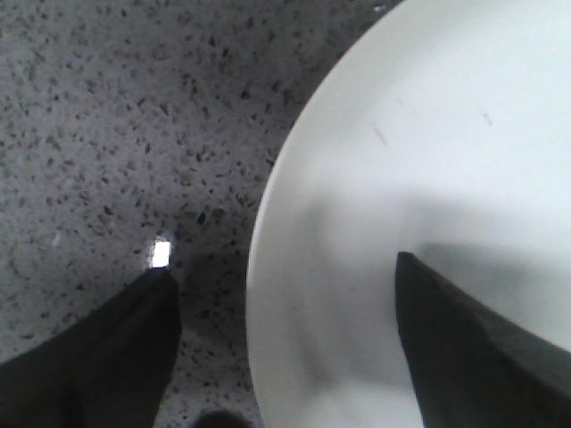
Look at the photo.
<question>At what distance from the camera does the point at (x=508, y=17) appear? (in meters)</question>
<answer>Estimated at 0.115 metres.</answer>
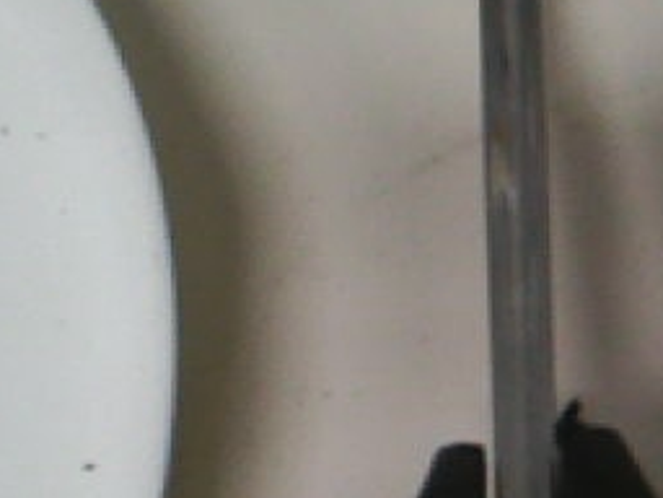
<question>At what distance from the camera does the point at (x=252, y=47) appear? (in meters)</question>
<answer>Estimated at 0.169 metres.</answer>
